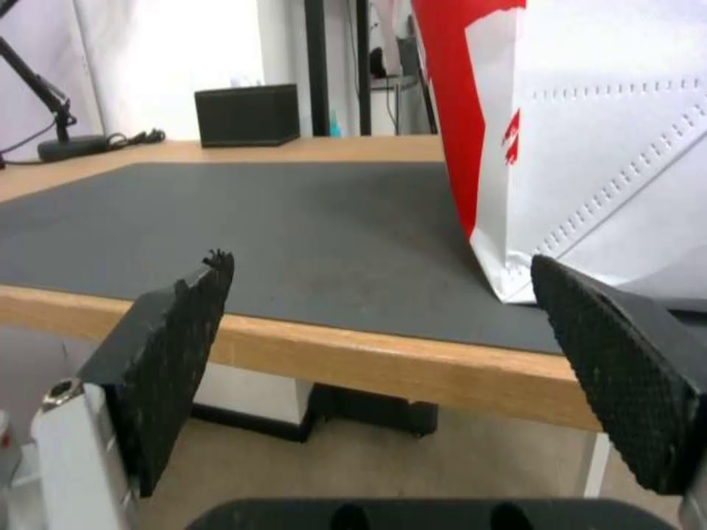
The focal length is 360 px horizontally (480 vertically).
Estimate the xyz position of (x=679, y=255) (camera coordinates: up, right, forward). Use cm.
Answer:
(0.4, 18.8, 20.6)

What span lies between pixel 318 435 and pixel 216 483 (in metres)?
0.333

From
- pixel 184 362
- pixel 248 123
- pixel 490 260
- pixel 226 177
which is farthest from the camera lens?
pixel 248 123

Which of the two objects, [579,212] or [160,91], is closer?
[579,212]

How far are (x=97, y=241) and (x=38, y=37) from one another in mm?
909

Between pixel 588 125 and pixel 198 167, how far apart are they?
2.076ft

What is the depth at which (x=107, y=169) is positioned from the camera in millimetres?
709

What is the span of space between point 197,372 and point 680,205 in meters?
0.253

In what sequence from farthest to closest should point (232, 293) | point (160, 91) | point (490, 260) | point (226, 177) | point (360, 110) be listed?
point (360, 110) > point (160, 91) > point (226, 177) > point (232, 293) > point (490, 260)

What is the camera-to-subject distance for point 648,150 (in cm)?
19.8

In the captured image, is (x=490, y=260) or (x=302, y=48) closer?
(x=490, y=260)

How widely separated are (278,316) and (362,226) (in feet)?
0.490

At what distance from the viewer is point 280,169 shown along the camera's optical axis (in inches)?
24.03

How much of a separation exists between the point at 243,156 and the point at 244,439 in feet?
2.658

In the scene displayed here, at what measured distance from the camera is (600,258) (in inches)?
8.62

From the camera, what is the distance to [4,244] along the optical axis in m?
0.411

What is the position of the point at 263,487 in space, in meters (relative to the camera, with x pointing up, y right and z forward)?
(-0.505, -0.282, 1.074)

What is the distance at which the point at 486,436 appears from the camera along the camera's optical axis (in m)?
1.174

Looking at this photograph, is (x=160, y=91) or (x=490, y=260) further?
(x=160, y=91)

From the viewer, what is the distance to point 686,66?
0.184 metres

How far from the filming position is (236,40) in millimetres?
885

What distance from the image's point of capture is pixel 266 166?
0.627 meters

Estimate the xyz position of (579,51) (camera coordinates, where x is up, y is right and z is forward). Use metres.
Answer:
(0.088, 0.123, 0.196)
